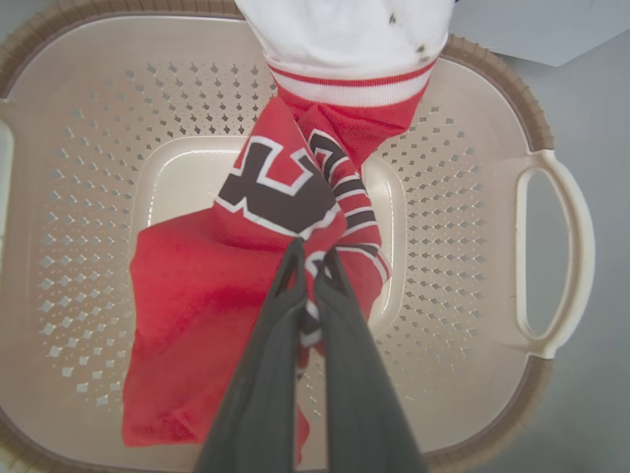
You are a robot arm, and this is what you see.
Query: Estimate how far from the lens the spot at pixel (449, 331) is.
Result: 24.4 centimetres.
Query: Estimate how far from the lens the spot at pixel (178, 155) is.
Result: 29.2 centimetres.
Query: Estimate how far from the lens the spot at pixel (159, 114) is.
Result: 23.6 centimetres.
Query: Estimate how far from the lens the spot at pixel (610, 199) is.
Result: 36.4 centimetres.
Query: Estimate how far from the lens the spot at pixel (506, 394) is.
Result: 18.0 centimetres.
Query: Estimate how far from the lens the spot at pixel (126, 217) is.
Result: 26.2 centimetres.
